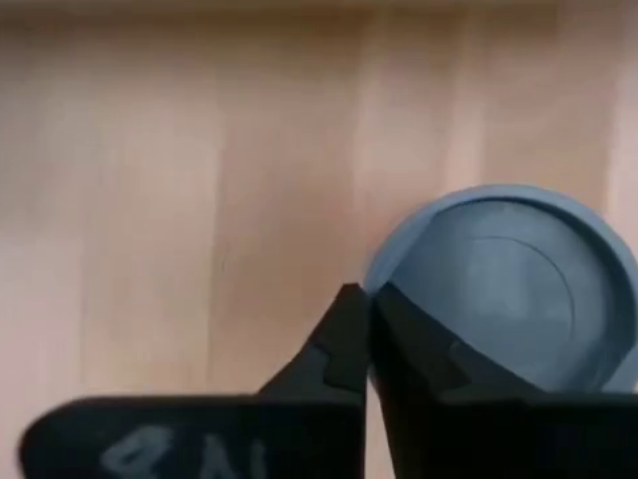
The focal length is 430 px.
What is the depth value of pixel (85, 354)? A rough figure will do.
~0.15 metres

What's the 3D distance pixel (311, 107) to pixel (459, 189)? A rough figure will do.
~0.06 metres

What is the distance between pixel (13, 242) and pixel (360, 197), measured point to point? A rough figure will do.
~0.12 metres

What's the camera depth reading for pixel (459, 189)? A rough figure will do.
~0.15 metres

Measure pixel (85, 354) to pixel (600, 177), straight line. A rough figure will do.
~0.19 metres

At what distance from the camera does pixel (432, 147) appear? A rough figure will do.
~0.15 metres

